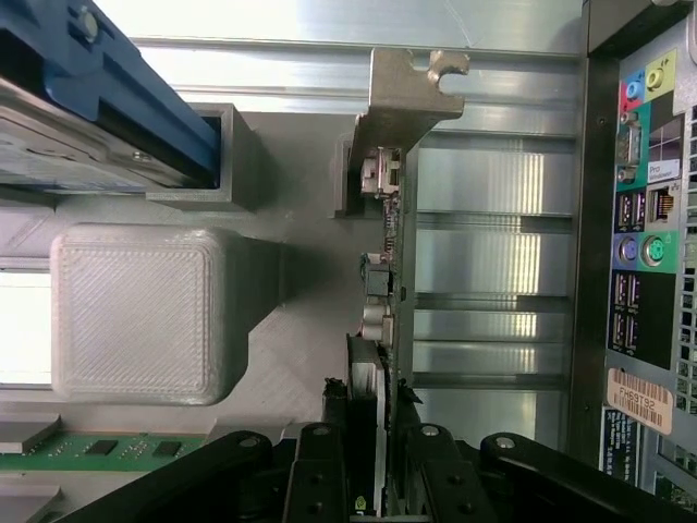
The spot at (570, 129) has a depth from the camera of 8.3 in.
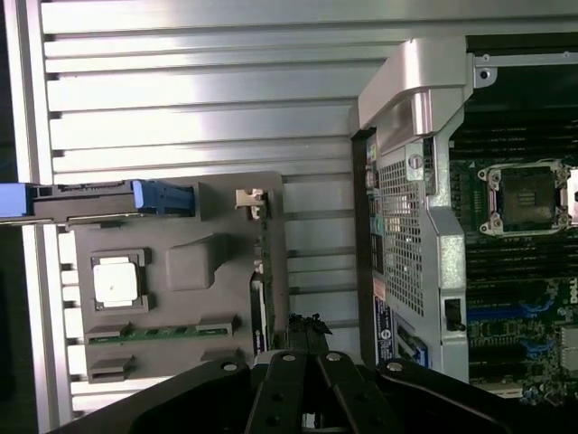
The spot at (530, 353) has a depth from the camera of 14.4 in.
